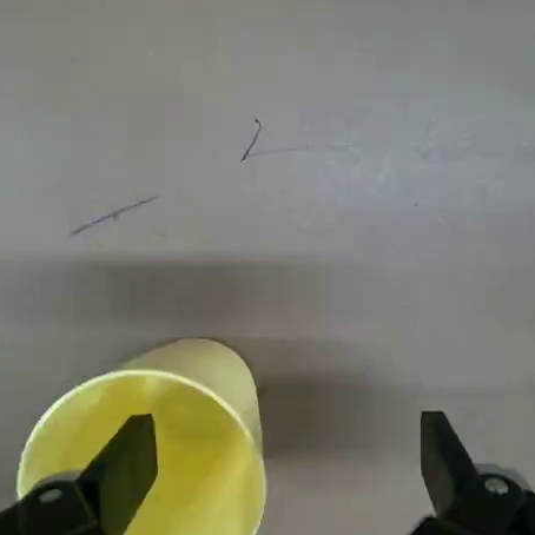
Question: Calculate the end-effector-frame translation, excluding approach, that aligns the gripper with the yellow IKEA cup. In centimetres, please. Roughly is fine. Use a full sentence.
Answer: For the TCP to aim directly at the yellow IKEA cup, the required in-plane correction is 4 centimetres to the left and 4 centimetres down.

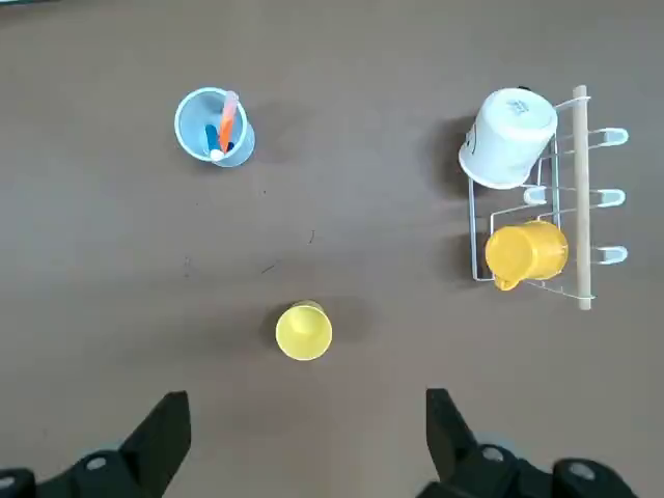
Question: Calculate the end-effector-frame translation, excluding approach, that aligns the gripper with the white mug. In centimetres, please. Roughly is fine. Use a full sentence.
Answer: For the TCP to aim directly at the white mug, the required in-plane correction is 21 centimetres to the right and 16 centimetres up.

